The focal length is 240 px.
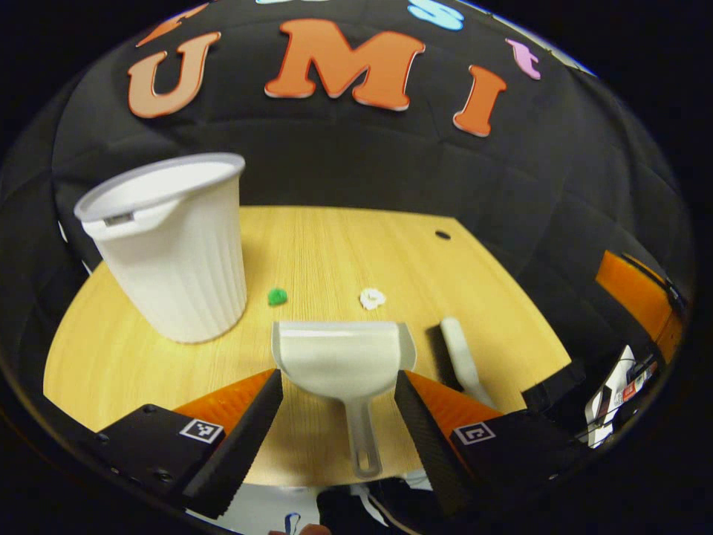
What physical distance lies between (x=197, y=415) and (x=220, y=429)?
2.1 cm

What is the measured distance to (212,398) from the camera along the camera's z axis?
0.094 metres

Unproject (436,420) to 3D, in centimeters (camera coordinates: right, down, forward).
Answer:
(4.0, 8.2, 8.7)

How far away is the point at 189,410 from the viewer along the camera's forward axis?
0.075 m

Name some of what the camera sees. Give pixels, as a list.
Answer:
- dustpan (342, 360)
- desk (321, 246)

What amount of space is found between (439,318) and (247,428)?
1.290ft

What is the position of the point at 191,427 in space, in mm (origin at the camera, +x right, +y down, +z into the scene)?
(-66, 75, 57)

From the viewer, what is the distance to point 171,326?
22.7 centimetres

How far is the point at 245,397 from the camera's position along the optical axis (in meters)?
0.103

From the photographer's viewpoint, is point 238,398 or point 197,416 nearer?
point 197,416

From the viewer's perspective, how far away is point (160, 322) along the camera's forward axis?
21.8cm

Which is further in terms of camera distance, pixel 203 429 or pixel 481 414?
pixel 481 414

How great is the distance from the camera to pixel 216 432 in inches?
2.38

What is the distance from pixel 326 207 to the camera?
2.422 feet

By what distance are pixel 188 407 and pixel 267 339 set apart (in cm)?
25.2

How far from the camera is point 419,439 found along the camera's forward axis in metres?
0.087
